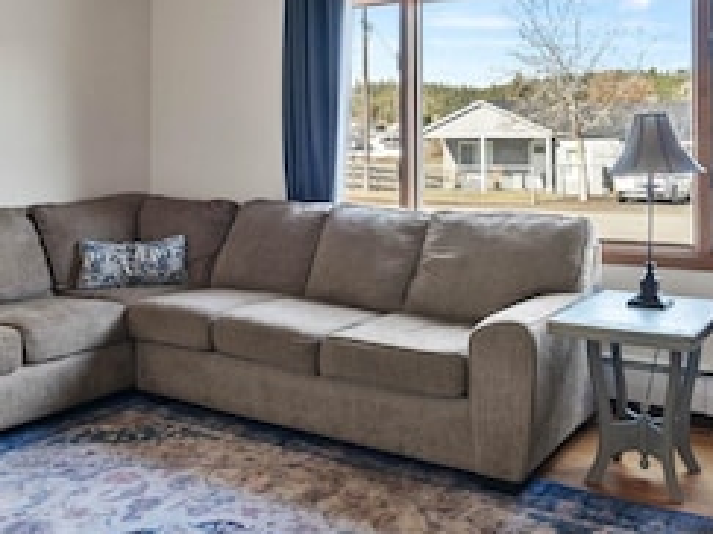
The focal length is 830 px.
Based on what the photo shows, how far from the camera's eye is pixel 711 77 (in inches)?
144

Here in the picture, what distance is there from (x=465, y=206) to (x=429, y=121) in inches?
20.2

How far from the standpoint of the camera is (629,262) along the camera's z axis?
13.0 ft

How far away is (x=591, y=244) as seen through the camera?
145 inches

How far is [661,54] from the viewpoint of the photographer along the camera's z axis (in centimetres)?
381

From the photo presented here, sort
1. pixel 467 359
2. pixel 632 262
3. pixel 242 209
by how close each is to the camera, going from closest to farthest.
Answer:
pixel 467 359, pixel 632 262, pixel 242 209

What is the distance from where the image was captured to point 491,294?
3680 mm

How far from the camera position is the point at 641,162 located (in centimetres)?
317

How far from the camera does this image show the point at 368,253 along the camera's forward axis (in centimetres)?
412

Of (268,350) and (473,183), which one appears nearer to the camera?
(268,350)

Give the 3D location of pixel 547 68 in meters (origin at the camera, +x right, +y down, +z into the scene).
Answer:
(0.99, -1.03, 4.15)

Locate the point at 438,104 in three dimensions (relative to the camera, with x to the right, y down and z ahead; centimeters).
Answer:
(46, -92, 452)

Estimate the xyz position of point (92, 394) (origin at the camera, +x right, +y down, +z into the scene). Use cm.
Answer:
(-125, 58, 409)

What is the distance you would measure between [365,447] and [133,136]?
2.92m

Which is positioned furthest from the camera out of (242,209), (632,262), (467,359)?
(242,209)

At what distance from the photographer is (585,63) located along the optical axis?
4030mm

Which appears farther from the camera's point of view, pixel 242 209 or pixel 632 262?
pixel 242 209

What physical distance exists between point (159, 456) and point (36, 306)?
1.12 m

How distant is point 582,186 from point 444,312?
1.05m

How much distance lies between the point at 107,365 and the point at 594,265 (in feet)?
7.73

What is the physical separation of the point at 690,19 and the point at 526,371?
1899mm

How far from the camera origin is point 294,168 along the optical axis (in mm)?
4740
